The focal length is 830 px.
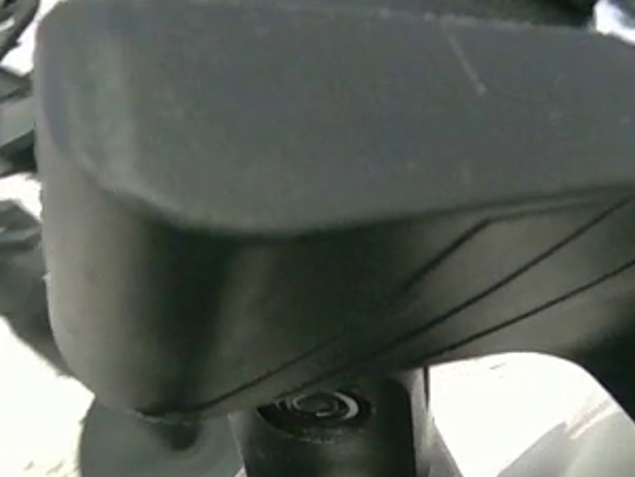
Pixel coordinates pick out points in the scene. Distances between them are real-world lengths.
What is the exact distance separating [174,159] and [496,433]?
1.041 feet

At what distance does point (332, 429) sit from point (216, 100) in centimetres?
4.5

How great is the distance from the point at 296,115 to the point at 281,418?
1.70 inches

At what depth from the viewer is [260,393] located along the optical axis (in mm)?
67

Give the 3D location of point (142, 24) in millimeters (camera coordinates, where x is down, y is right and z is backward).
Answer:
(-13, -10, -52)

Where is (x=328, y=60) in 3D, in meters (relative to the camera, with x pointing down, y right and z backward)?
(-0.011, 0.001, -0.053)

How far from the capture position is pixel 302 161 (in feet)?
0.160

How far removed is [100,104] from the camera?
4.8 cm

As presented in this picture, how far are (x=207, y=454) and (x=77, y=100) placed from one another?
32.3 centimetres

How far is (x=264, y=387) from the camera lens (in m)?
0.066

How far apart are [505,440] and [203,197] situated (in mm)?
316

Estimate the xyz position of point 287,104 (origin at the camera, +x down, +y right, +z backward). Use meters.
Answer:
(-0.008, -0.002, -0.050)

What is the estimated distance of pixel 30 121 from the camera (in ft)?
0.695

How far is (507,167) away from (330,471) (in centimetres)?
4.7

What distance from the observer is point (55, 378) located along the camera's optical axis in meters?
0.409

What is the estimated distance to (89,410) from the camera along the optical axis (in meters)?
0.385

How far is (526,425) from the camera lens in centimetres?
33.9

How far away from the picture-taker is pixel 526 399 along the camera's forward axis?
0.345 metres
